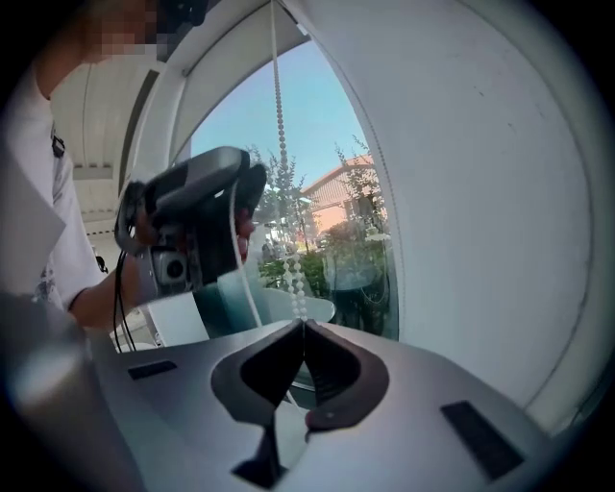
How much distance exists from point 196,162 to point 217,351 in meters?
0.113

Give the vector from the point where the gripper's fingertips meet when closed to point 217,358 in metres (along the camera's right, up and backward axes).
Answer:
(-0.035, 0.002, 0.056)

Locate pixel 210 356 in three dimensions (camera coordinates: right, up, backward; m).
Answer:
(-0.046, -0.051, -0.051)

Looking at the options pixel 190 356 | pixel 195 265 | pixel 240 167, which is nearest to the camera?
pixel 190 356

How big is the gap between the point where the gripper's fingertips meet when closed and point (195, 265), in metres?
0.115

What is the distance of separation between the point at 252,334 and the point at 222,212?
0.348 feet

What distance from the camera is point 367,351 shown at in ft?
0.202

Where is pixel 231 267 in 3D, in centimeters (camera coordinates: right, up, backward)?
(-7.8, -2.0, -13.5)

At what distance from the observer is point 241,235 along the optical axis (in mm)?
127

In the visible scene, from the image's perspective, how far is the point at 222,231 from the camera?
125mm

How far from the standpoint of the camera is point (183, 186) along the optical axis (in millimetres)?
74

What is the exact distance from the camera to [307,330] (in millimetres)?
94

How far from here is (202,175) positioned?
76 millimetres

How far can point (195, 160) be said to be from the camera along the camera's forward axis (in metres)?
0.073

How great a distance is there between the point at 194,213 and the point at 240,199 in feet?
0.161

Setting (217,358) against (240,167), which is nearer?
(217,358)

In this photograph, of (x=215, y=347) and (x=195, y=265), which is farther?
(x=195, y=265)

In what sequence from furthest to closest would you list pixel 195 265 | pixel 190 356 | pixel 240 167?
1. pixel 195 265
2. pixel 240 167
3. pixel 190 356

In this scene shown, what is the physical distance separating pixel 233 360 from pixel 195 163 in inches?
4.59

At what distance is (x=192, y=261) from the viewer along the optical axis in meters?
0.123

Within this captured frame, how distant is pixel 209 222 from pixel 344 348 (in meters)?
0.147

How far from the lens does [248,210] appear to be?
12.5 cm

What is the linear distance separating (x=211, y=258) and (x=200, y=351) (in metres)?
0.097

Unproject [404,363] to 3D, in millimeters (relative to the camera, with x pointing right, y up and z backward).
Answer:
(42, -52, -47)
